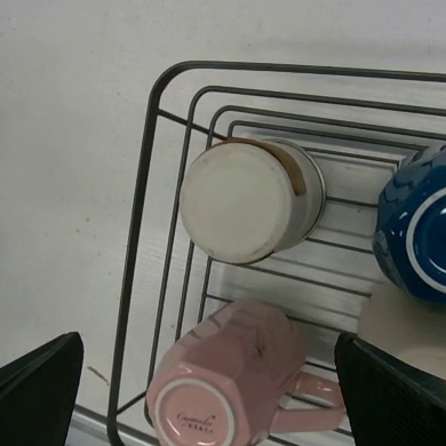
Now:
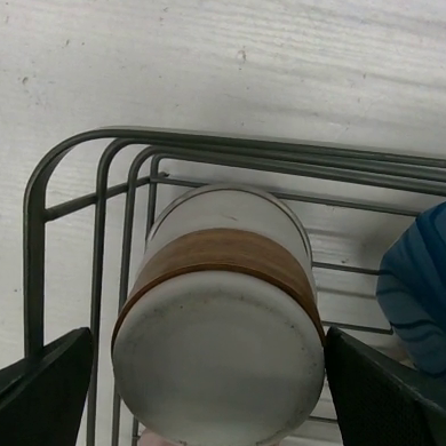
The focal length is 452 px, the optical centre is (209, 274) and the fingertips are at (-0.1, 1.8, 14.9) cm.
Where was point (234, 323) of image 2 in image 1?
[240, 167]
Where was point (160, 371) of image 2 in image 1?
[200, 199]
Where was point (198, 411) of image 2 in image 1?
[219, 226]
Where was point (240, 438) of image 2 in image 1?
[242, 245]
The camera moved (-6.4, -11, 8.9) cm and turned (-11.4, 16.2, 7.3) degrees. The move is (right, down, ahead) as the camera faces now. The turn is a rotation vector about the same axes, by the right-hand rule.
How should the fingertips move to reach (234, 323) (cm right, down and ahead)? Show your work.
Same point in image 1: (240, 167)
Lens distortion: small
With the camera's turn undone = (240, 167) rotated by (11.4, -16.2, -7.3) degrees = (86, 66)
Disparity in y = 66 − 323 = -257 px
Pixels from centre = 66 − 274 = -208 px
Depth = (focal length × move down − pixels from centre × move ahead) / disparity = (452 × (-11) − (-208) × 8.9) / (-257) = (-4972 − (-1851.2)) / (-257) = -3120.8 / (-257) = 12.1 cm
Right of the camera = (x − centre x) × depth / focal length = (234 − 209) × 12.1 / 452 = 0.7 cm
Down from the camera = (y − centre y) × depth / focal length = (323 − 274) × 12.1 / 452 = 1.3 cm
Offset = (right, down, depth) − fingertips = (0.7, 1.3, 12.1) − (-0.1, 1.8, 14.9) = (0.8, -0.5, -2.8) cm
Would the fingertips close on that exact spot? no
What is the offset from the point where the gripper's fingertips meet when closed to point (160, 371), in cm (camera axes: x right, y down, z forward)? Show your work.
Same point in image 1: (200, 199)
Lens distortion: small
With the camera's turn undone = (200, 199) rotated by (11.4, -16.2, -7.3) degrees = (46, 106)
Disparity in y = 106 − 371 = -265 px
Pixels from centre = 106 − 274 = -168 px
Depth = (focal length × move down − pixels from centre × move ahead) / disparity = (452 × (-11) − (-168) × 8.9) / (-265) = (-4972 − (-1495.2)) / (-265) = -3476.8 / (-265) = 13.1 cm
Right of the camera = (x − centre x) × depth / focal length = (160 − 209) × 13.1 / 452 = -1.4 cm
Down from the camera = (y − centre y) × depth / focal length = (371 − 274) × 13.1 / 452 = 2.8 cm
Offset = (right, down, depth) − fingertips = (-1.4, 2.8, 13.1) − (-0.1, 1.8, 14.9) = (-1.3, 1.0, -1.8) cm
Would the fingertips close on that exact spot? yes
